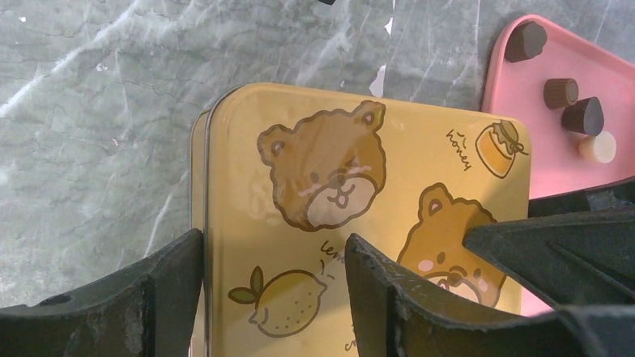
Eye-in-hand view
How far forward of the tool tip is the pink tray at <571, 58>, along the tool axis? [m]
0.195
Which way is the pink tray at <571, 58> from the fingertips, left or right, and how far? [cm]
right: 24.0
